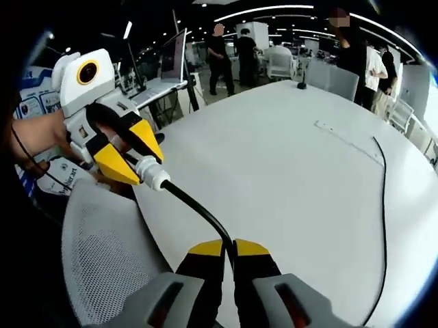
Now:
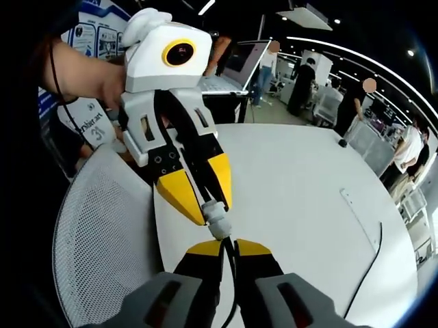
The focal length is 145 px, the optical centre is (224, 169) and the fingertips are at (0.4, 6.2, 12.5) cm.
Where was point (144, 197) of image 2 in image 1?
[130, 210]
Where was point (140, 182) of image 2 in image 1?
[123, 199]
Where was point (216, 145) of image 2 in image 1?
[136, 118]
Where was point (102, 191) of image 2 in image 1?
[91, 219]
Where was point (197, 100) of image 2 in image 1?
[117, 97]
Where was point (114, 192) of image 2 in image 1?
[102, 215]
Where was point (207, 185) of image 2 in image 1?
[135, 148]
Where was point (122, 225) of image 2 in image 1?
[117, 239]
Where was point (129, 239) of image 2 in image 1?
[128, 248]
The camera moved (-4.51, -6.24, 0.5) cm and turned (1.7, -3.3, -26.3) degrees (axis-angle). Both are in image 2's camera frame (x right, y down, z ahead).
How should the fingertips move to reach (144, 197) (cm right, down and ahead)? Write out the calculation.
In image 1: (130, 210)
Lens distortion: too large to triangulate
Depth by eye ≈ 29.1 cm
Right of the camera ≈ -18.4 cm
Down from the camera ≈ 6.3 cm
Offset = (right, down, depth) − fingertips = (-18.4, 6.3, 29.1) − (0.4, 6.2, 12.5) = (-18.8, 0.1, 16.6) cm
If I closed now, would that point be between the fingertips? no
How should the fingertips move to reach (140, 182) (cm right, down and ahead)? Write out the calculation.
In image 1: (123, 199)
Lens distortion: too large to triangulate
Depth by eye ≈ 29.3 cm
Right of the camera ≈ -19.3 cm
Down from the camera ≈ 2.8 cm
Offset = (right, down, depth) − fingertips = (-19.3, 2.8, 29.3) − (0.4, 6.2, 12.5) = (-19.7, -3.4, 16.8) cm
If I closed now, would that point be between the fingertips? no
